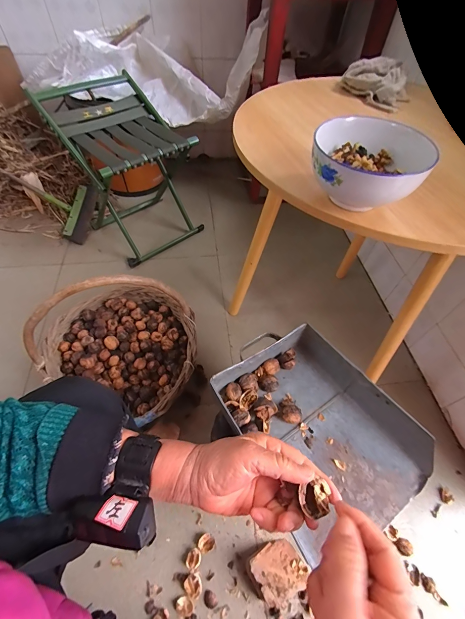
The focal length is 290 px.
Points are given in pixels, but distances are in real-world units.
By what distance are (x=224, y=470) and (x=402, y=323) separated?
53.2cm

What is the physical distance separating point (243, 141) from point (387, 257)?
2.636 feet

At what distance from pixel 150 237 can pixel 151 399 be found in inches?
28.68

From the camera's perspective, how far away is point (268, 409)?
53.4cm

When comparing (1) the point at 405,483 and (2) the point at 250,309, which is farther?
(2) the point at 250,309

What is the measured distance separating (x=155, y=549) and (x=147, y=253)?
956 mm

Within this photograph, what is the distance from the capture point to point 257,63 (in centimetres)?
103.2

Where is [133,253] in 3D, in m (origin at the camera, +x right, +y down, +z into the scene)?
(-0.406, -0.230, 1.187)

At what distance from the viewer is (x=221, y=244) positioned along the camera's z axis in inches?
49.08

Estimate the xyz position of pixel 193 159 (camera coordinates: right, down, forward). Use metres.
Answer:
(-0.226, -0.864, 1.676)

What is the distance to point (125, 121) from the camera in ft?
3.55

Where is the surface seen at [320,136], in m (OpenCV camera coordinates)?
(0.113, -0.225, 0.376)

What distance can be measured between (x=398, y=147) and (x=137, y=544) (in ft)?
1.70

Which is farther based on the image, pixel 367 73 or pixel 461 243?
pixel 367 73

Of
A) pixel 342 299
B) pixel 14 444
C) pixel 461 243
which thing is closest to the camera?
pixel 14 444

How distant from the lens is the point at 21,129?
1.41 m

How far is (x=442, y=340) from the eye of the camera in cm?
82.4

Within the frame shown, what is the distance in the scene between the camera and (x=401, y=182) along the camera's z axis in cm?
32.9

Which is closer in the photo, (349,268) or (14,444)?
(14,444)

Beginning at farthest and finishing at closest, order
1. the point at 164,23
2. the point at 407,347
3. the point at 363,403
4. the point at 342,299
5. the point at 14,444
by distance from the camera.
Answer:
the point at 164,23 > the point at 342,299 > the point at 407,347 > the point at 363,403 > the point at 14,444

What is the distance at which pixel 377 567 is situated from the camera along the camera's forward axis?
0.22m

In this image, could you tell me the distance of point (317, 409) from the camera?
22.14 inches

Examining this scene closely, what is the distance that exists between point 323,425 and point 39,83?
5.620ft
